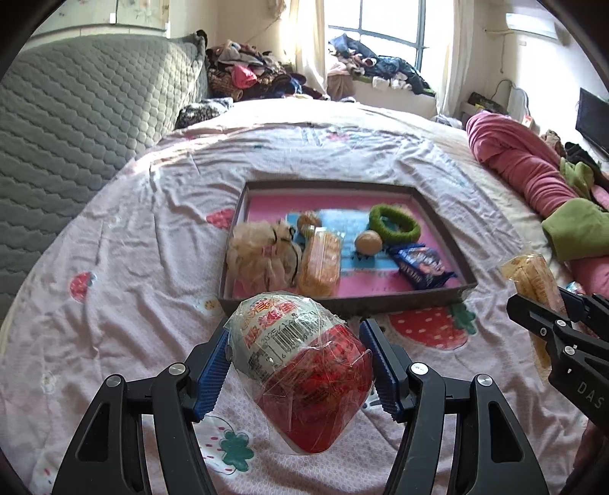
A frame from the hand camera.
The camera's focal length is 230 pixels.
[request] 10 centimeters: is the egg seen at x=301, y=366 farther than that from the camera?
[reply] nope
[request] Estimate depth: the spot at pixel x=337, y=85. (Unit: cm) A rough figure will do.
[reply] 197 centimeters
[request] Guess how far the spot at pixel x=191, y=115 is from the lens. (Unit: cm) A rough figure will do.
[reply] 88 centimeters
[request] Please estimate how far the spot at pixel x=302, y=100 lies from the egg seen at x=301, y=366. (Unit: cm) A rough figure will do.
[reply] 153 centimeters
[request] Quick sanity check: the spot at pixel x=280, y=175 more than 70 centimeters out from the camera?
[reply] nope
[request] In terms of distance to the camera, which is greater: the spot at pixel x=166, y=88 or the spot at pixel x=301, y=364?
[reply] the spot at pixel x=166, y=88
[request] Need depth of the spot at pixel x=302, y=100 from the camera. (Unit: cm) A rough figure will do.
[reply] 121 centimeters
